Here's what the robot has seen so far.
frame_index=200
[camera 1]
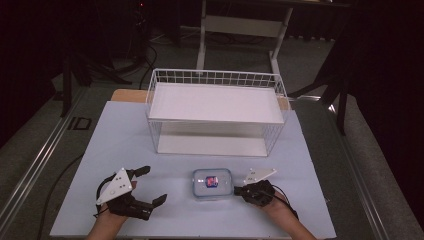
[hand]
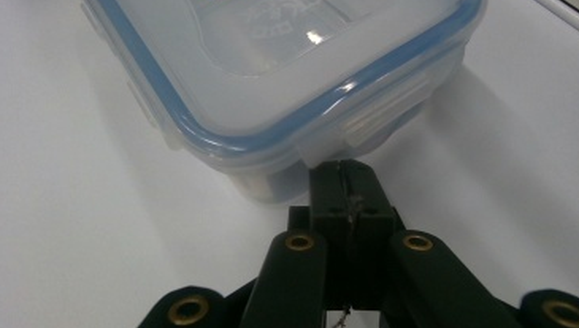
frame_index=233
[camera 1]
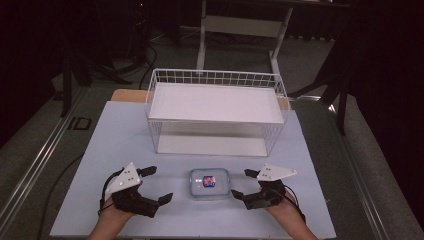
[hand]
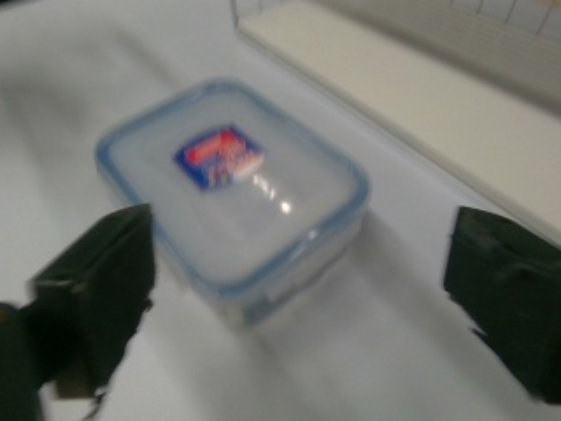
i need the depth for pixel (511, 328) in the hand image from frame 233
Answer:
approximately 8 centimeters
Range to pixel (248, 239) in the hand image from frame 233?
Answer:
approximately 15 centimeters
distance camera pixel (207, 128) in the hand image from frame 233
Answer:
approximately 19 centimeters
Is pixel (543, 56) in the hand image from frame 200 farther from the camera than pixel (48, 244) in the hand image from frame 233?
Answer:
no
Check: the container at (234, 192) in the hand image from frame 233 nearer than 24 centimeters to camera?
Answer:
yes
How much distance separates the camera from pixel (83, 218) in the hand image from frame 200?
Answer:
approximately 13 centimeters
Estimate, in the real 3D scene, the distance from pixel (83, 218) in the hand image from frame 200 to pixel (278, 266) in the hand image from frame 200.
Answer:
approximately 10 centimeters
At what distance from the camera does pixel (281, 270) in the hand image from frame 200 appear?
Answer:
approximately 6 centimeters
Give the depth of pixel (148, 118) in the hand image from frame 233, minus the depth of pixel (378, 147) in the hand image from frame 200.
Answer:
8 centimeters
